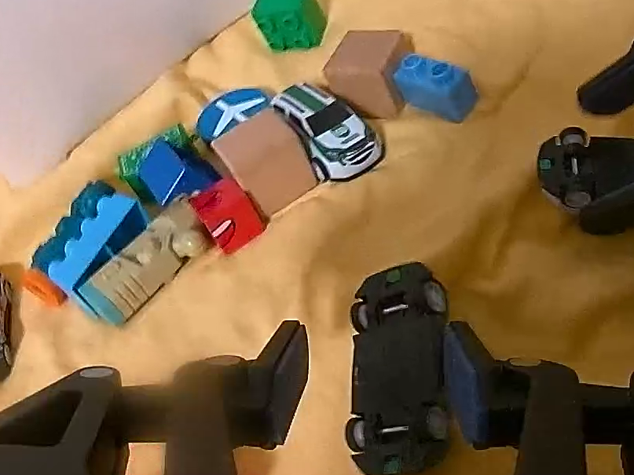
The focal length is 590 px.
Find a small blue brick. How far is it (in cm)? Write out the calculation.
Pixel: (435, 87)
Endpoints: (394, 72), (477, 102)
Size in the image = √((477 - 394)² + (102 - 72)²) = 88 px
Physical size ≈ 3.6 cm
Depth = focal length × physical size / size in the image = 590 × 3.6 / 88 = 24.1 cm
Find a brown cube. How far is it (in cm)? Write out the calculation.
Pixel: (265, 160)
Endpoints: (242, 122), (294, 200)
Size in the image = √((294 - 242)² + (200 - 122)²) = 94 px
Physical size ≈ 3.7 cm
Depth = focal length × physical size / size in the image = 590 × 3.7 / 94 = 23.2 cm
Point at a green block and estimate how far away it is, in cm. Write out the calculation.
Pixel: (290, 19)
Endpoints: (256, 26), (326, 13)
Size in the image = √((326 - 256)² + (26 - 13)²) = 71 px
Physical size ≈ 3.7 cm
Depth = focal length × physical size / size in the image = 590 × 3.7 / 71 = 30.7 cm
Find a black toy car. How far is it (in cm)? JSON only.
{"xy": [396, 392], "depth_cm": 13.9}
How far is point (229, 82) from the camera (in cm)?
29.8
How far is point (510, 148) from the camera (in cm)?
21.7
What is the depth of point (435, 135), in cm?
23.2
